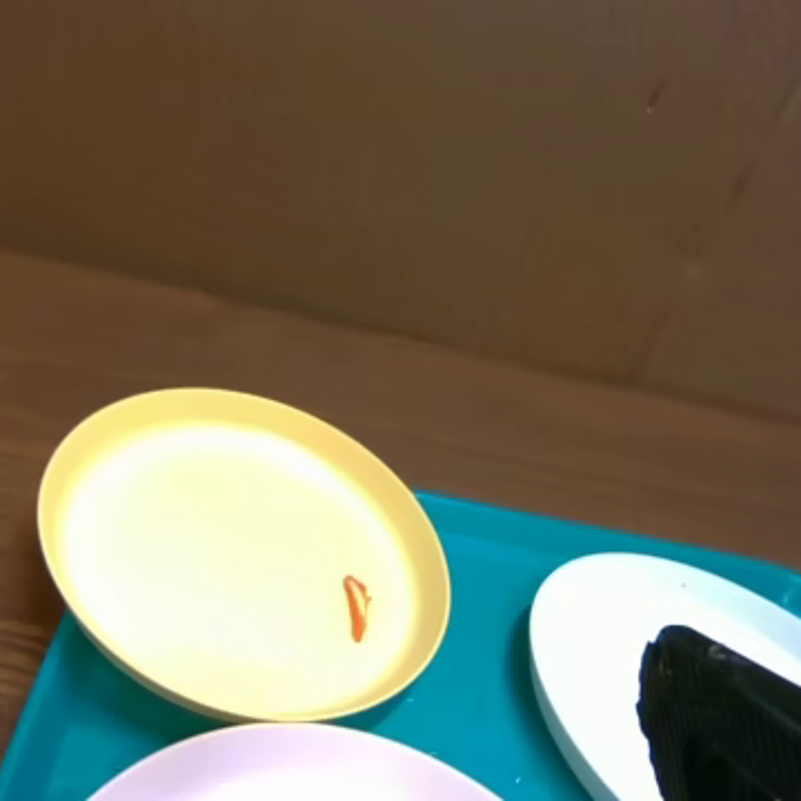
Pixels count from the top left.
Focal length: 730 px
Can you tell me if the white plate at x=615, y=597 is right or left of the tray at x=96, y=722 in this shot?
[A] right
[B] left

[A] right

For reaching the white plate at x=615, y=597, does the tray at x=96, y=722 go up or down in the picture?
[A] down
[B] up

[B] up

